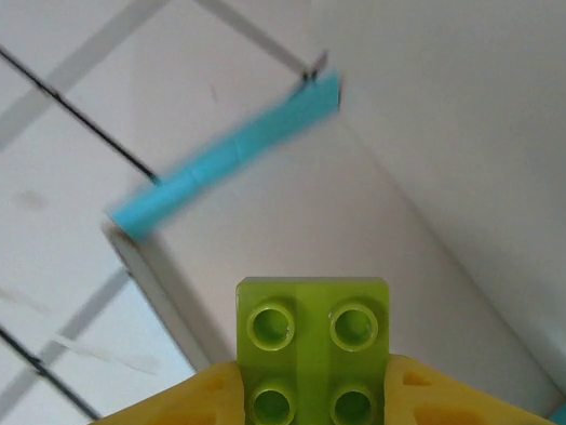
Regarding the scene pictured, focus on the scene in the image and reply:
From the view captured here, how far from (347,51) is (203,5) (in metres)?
0.107

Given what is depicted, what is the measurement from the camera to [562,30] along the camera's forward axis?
0.109m

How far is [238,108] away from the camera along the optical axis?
0.780 ft

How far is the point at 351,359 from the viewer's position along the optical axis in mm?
82

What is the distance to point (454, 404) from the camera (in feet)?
0.223

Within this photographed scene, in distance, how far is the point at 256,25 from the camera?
25.4 centimetres

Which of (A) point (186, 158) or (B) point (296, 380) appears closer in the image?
(B) point (296, 380)

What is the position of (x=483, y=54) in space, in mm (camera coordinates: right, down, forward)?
(64, -50, 134)

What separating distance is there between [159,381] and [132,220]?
75 millimetres

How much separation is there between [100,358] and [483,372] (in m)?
0.183

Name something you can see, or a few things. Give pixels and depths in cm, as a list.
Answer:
- green studded brick (313, 344): 8.2 cm

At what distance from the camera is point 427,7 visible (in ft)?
0.470

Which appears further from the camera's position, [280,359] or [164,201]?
[164,201]

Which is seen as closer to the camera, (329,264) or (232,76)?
(329,264)

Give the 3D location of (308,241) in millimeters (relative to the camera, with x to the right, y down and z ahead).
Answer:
(13, 15, 217)

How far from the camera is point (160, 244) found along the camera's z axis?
0.703 feet

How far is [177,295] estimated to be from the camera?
0.680ft

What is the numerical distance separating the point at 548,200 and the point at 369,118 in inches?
3.78
